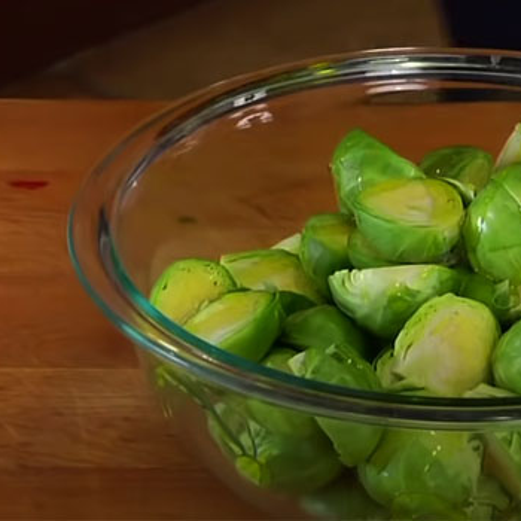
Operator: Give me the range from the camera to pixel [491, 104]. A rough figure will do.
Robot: Around 77 cm
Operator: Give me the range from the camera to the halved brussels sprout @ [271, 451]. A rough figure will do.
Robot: Around 57 cm
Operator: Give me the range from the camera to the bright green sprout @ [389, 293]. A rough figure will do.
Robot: Around 61 cm
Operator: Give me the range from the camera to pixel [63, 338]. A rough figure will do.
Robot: Around 69 cm
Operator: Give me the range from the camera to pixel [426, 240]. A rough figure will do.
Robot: Around 62 cm
